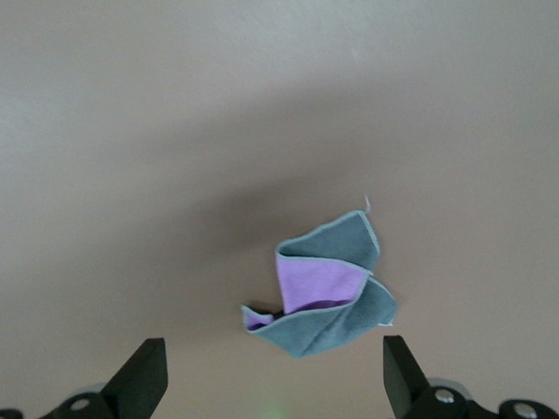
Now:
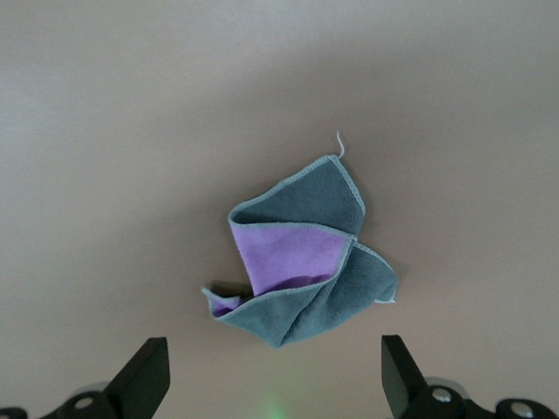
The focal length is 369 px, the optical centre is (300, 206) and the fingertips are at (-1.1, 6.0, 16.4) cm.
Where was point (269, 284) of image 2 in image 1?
[298, 305]
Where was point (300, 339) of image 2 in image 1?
[319, 351]
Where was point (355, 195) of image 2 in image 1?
[373, 241]
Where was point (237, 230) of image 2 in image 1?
[281, 261]
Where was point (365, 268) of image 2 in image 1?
[374, 296]
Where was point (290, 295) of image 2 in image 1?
[318, 314]
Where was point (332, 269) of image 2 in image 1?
[352, 296]
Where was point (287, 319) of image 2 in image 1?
[312, 334]
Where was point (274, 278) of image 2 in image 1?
[303, 301]
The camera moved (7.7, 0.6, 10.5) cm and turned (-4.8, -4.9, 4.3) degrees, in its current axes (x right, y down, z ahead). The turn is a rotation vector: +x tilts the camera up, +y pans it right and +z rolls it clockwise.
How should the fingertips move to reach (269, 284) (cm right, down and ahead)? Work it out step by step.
Same point in image 1: (298, 305)
Lens distortion: small
Corrected for the turn = (298, 305) rotated by (4.8, 4.9, -4.3) degrees = (336, 272)
Disparity in x = 336 − 269 = 67 px
Pixels from centre = 336 − 300 = 36 px
Depth = (focal length × move right − pixels from centre × move ahead) ÷ disparity = (369 × 7.7 − 36 × 10.5) ÷ 67 = (2841.3 − 378) ÷ 67 = 2463.3 ÷ 67 = 36.8 cm
Right of the camera = (x − centre x) × depth ÷ focal length = (269 − 300) × 36.8 ÷ 369 = -3.1 cm
Down from the camera = (y − centre y) × depth ÷ focal length = (284 − 206) × 36.8 ÷ 369 = 7.8 cm
From the fingertips = (right, down, depth) − fingertips = (-3.1, 7.8, 36.8) − (-1.1, 6.0, 16.4) = (-2.0, 1.8, 20.4) cm
Would closing now pinch that exact spot? no
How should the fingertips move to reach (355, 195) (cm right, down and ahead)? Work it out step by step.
Same point in image 1: (373, 241)
Lens distortion: small
Corrected for the turn = (373, 241) rotated by (4.8, 4.9, -4.3) degrees = (407, 204)
Disparity in x = 407 − 355 = 52 px
Pixels from centre = 407 − 300 = 107 px
Depth = (focal length × move right − pixels from centre × move ahead) ÷ disparity = (369 × 7.7 − 107 × 10.5) ÷ 52 = (2841.3 − 1123.5) ÷ 52 = 1717.8 ÷ 52 = 33.0 cm
Right of the camera = (x − centre x) × depth ÷ focal length = (355 − 300) × 33.0 ÷ 369 = 4.9 cm
Down from the camera = (y − centre y) × depth ÷ focal length = (195 − 206) × 33.0 ÷ 369 = -1.0 cm
From the fingertips = (right, down, depth) − fingertips = (4.9, -1.0, 33.0) − (-1.1, 6.0, 16.4) = (6.0, -7.0, 16.6) cm
Would closing now pinch that exact spot? no
